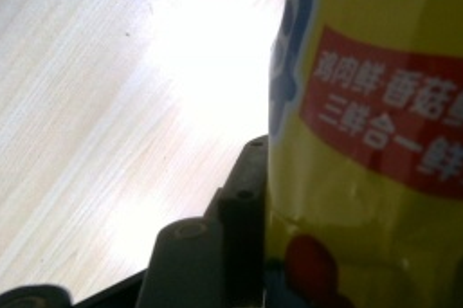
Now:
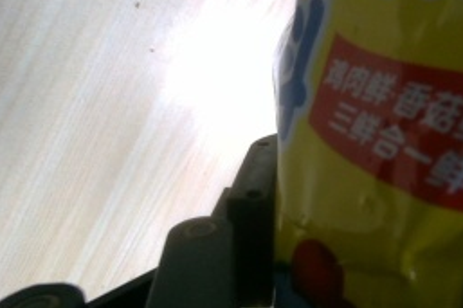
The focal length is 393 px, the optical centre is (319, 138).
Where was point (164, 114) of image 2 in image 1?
[131, 97]
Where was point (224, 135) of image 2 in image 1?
[189, 123]
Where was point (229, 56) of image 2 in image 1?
[206, 47]
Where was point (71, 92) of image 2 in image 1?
[35, 68]
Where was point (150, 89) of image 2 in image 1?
[120, 71]
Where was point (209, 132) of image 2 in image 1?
[175, 119]
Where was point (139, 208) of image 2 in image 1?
[92, 186]
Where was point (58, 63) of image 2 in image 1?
[26, 39]
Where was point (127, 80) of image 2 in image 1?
[97, 60]
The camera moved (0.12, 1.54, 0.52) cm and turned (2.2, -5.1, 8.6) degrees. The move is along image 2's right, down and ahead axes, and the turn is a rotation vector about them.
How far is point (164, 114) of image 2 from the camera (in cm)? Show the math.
Match in image 1: (131, 97)
Lens distortion: small
With the camera's turn undone = (131, 97) rotated by (-2.2, 5.1, -8.6) degrees = (170, 138)
Parallax in y = 138 - 114 = 24 px
Pixels from centre = 138 - 138 = 0 px
Depth = (focal length * move down - pixels from centre * move ahead) / parallax = (393 * 1.54 - 0 * 0.52) / 24 = (605.22 - 0) / 24 = 605.22 / 24 = 25.2 cm
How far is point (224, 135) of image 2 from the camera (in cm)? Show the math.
Match in image 1: (189, 123)
Lens distortion: small
With the camera's turn undone = (189, 123) rotated by (-2.2, 5.1, -8.6) degrees = (227, 155)
Parallax in y = 155 - 135 = 20 px
Pixels from centre = 155 - 138 = 17 px
Depth = (focal length * move down - pixels from centre * move ahead) / parallax = (393 * 1.54 - 17 * 0.52) / 20 = (605.22 - 8.84) / 20 = 596.38 / 20 = 29.8 cm
